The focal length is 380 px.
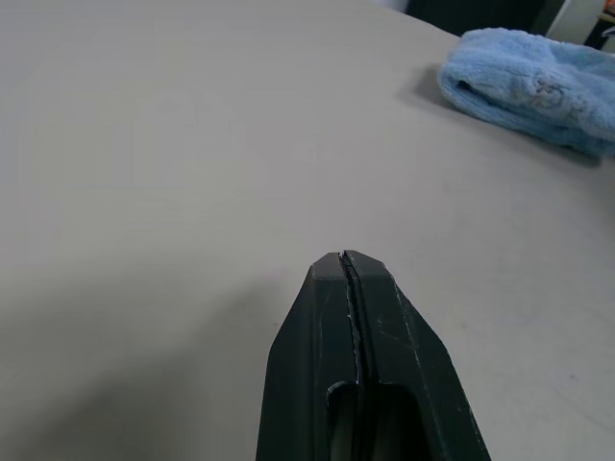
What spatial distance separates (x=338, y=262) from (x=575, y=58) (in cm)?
34.2

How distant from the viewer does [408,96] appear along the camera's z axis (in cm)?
33.1

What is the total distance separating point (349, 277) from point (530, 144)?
11.47 inches

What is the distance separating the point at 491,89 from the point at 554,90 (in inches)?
1.71

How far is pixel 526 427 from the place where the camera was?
4.77 inches

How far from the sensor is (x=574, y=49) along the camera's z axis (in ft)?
1.026

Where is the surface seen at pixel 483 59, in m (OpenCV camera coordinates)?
(0.139, -0.137, 0.297)

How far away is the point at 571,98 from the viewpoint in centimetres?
27.4

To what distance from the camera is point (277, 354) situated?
0.211 ft

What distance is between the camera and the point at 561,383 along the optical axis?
0.452 feet

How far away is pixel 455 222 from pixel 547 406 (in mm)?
95

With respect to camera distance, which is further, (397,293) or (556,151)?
(556,151)

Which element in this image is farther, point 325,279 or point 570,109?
point 570,109

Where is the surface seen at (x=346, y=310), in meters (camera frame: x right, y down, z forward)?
(0.007, 0.014, 0.070)

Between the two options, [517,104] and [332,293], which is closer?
[332,293]

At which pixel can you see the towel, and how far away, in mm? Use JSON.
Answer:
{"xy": [533, 84], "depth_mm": 281}

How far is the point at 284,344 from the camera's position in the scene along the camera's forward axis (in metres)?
0.066

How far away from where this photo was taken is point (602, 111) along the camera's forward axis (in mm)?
266
